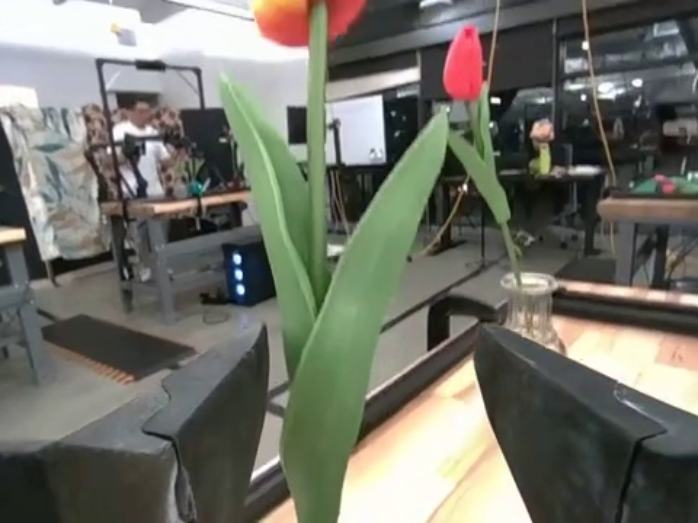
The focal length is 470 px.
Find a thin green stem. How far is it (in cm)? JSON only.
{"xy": [316, 282], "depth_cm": 10.8}
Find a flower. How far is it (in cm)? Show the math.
Pixel: (464, 53)
Edges: (445, 63), (482, 63)
Size in the image = 482 − 445 = 37 px
Physical size ≈ 2.6 cm
Depth = focal length × physical size / size in the image = 470 × 2.6 / 37 = 33.0 cm
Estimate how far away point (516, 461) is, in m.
0.09
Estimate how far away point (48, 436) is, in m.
2.01
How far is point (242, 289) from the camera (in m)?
3.57
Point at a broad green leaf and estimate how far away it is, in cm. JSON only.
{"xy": [329, 387], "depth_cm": 10.4}
